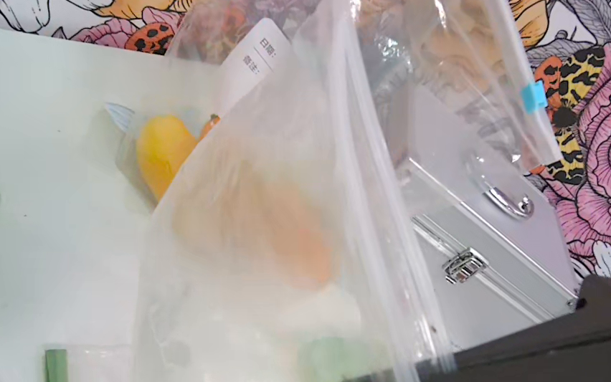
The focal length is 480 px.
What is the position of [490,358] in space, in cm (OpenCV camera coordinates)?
(4.8, 4.1, 12.0)

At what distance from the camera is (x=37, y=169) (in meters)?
0.404

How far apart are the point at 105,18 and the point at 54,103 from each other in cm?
11.5

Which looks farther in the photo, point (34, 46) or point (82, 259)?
point (34, 46)

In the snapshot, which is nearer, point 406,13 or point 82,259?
point 406,13

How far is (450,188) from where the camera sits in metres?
0.438

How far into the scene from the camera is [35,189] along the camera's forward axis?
0.392m

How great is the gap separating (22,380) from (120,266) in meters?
0.108

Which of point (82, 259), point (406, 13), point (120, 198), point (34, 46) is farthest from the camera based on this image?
point (34, 46)

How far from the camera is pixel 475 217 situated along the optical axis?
44.7 centimetres

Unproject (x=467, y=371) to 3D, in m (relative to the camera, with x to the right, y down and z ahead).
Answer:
(0.041, 0.043, 0.116)

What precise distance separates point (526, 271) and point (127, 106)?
1.403 ft

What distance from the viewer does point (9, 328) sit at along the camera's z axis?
1.053 feet

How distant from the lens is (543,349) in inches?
4.60

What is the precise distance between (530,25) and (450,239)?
347 millimetres

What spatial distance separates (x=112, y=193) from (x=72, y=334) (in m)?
0.130

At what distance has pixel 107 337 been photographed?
0.352 m

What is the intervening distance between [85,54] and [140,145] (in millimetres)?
132

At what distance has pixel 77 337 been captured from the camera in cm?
34.1

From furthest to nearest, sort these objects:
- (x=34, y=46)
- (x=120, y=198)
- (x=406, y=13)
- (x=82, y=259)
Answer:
(x=34, y=46)
(x=120, y=198)
(x=82, y=259)
(x=406, y=13)

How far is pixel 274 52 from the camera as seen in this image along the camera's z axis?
361 millimetres

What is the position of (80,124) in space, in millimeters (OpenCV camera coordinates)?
(-201, -53, 456)
